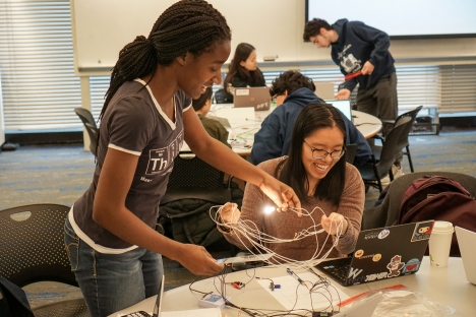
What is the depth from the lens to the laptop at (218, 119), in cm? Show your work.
Opposite edges: (208, 114), (230, 128)
Physical size across the line of sight ~ 21.2 cm
Size in pixels = sqrt((230 - 208)**2 + (128 - 114)**2) = 26 px
Focal length ~ 570 px
Depth = focal length * physical size / size in pixels = 570 * 21.2 / 26 = 464.8 cm
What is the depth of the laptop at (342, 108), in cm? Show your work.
Opposite edges: (325, 100), (351, 120)
Physical size across the line of sight ~ 27.2 cm
Size in pixels = sqrt((351 - 325)**2 + (120 - 100)**2) = 33 px
Depth = focal length * physical size / size in pixels = 570 * 27.2 / 33 = 469.8 cm
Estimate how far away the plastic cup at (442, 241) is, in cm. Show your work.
Opposite edges: (444, 221), (435, 267)
Physical size across the line of sight ~ 16.5 cm
Size in pixels = sqrt((444 - 435)**2 + (267 - 221)**2) = 47 px
Depth = focal length * physical size / size in pixels = 570 * 16.5 / 47 = 200.1 cm
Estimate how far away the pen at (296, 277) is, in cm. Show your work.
Opposite edges: (286, 268), (304, 284)
Physical size across the line of sight ~ 7.9 cm
Size in pixels = sqrt((304 - 286)**2 + (284 - 268)**2) = 24 px
Depth = focal length * physical size / size in pixels = 570 * 7.9 / 24 = 187.6 cm
